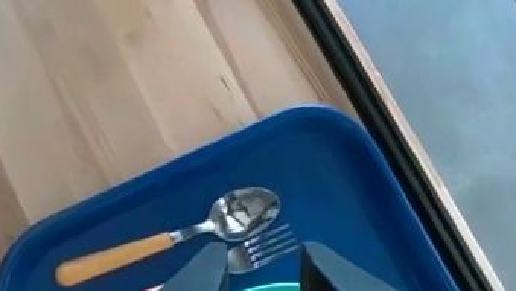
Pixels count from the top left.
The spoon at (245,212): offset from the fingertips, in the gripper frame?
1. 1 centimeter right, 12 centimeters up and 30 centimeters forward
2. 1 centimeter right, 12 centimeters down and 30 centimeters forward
2. 1 centimeter right, 12 centimeters down and 30 centimeters forward
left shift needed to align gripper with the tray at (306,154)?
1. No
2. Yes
1. No
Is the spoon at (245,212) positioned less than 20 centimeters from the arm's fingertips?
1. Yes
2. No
2. No
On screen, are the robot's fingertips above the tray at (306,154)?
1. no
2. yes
1. no
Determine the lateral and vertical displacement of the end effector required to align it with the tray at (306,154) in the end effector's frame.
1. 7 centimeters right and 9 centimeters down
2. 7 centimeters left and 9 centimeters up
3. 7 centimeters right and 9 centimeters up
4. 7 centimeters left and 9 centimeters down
1. 7 centimeters right and 9 centimeters down
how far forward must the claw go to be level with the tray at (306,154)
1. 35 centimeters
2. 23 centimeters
1. 35 centimeters
